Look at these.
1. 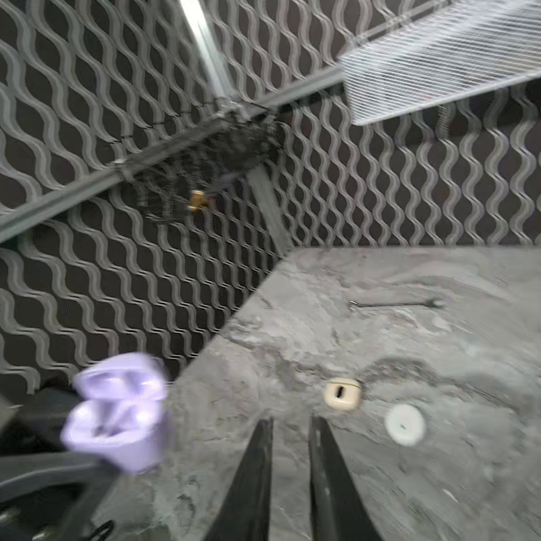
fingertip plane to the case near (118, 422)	3.7 cm
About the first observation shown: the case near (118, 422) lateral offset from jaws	left: 8.1 cm
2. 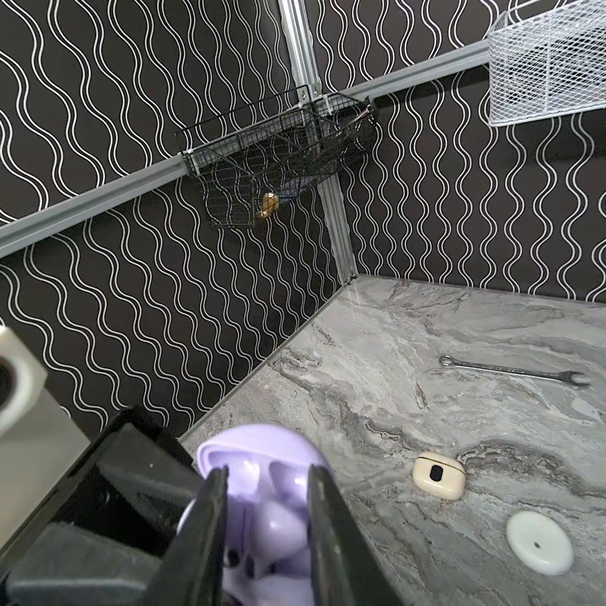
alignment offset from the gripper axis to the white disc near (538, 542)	right: 25.4 cm, then down: 24.5 cm
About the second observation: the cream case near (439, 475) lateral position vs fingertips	right: 19.9 cm
